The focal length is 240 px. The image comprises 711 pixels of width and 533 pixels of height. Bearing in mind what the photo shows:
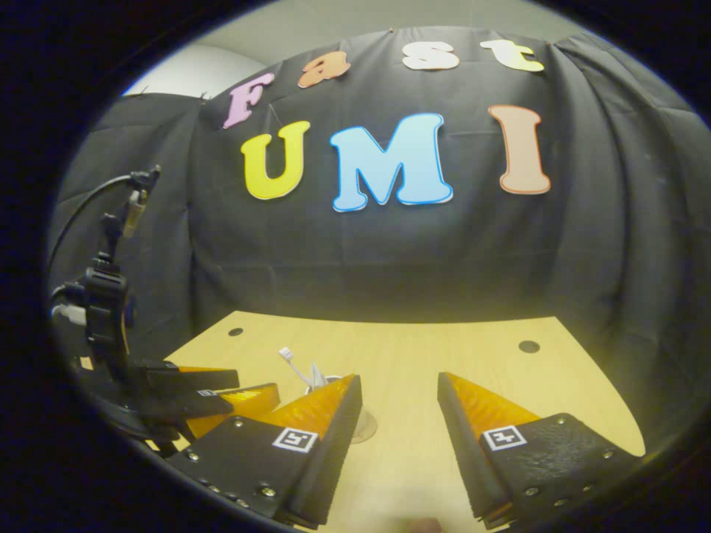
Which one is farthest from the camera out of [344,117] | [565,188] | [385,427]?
[344,117]

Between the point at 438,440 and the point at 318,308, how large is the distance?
0.673 m

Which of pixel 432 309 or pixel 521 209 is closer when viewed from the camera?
pixel 521 209

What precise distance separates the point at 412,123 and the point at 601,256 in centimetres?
73.0

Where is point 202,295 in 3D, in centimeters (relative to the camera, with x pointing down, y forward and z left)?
(16.4, 108.1, 83.9)

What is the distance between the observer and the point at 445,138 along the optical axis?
549 millimetres

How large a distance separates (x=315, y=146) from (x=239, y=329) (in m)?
0.751

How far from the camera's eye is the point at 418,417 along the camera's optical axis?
0.307m

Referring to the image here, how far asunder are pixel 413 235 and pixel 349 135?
1.409 ft

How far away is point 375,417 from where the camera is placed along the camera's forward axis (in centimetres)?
32.6

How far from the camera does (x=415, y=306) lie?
703 mm

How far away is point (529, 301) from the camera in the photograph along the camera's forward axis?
21.70 inches

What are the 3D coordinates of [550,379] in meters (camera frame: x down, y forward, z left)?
(0.248, 0.287, -0.357)

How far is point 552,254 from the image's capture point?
0.494m

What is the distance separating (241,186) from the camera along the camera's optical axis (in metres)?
0.848

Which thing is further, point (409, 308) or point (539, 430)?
point (409, 308)

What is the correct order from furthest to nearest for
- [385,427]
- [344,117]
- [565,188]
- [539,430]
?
[344,117]
[565,188]
[385,427]
[539,430]

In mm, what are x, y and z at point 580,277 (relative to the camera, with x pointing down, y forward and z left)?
(30, 456, -639)

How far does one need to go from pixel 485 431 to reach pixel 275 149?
98.9cm

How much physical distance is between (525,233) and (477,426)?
24.98 inches

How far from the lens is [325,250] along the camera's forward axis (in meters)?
0.794

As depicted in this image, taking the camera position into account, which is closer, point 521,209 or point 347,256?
point 521,209

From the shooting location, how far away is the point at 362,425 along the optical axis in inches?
12.14
